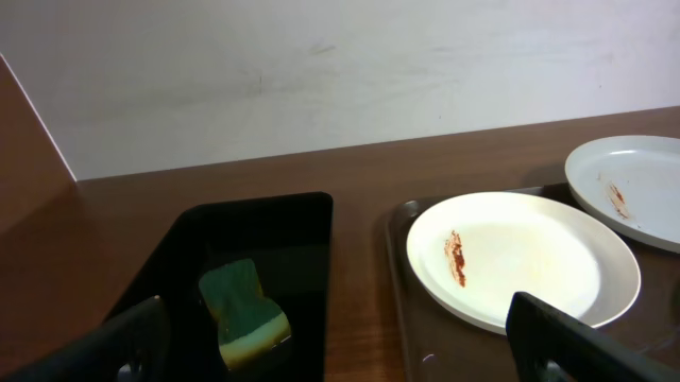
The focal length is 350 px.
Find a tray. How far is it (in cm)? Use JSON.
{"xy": [454, 351], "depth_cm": 26.0}
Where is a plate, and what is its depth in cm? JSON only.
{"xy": [542, 250], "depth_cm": 33.3}
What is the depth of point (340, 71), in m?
0.562
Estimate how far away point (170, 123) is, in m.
0.612
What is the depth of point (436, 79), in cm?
56.5
